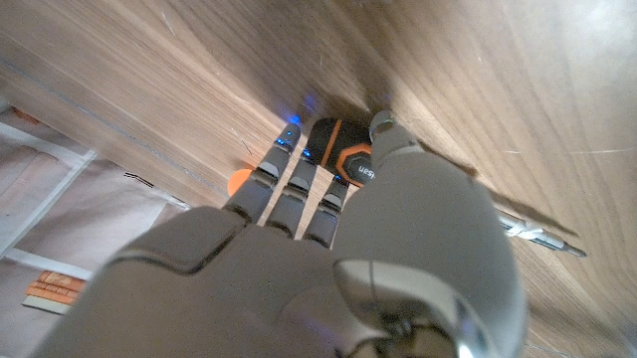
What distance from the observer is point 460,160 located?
4.36 inches

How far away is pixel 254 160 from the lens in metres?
0.18

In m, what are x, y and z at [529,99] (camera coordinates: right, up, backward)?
(0.076, 0.030, -0.082)

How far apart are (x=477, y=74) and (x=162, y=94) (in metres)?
0.19

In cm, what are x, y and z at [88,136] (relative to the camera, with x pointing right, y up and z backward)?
(-30.2, 6.0, -28.5)

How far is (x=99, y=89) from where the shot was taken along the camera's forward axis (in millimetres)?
189

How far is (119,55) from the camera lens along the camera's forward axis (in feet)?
0.48

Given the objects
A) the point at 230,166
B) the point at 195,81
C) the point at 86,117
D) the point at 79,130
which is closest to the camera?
the point at 195,81

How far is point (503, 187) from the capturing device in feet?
0.37

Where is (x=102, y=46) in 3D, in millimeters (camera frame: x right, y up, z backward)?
(-147, 87, -147)

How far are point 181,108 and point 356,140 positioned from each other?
0.14 metres

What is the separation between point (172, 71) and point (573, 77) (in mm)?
193

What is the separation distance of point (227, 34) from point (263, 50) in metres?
0.02

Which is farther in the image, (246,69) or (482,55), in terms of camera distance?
(246,69)

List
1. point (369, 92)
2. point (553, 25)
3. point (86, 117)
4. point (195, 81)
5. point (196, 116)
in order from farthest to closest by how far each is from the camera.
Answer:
1. point (86, 117)
2. point (196, 116)
3. point (195, 81)
4. point (369, 92)
5. point (553, 25)

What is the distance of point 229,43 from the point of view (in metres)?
0.11

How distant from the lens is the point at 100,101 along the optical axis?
205mm

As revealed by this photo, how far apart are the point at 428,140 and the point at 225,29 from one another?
11.0 cm

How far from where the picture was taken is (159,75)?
0.15 meters

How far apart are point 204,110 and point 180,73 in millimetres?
25

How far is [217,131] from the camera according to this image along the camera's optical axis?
0.556ft

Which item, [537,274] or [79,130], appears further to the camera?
[79,130]
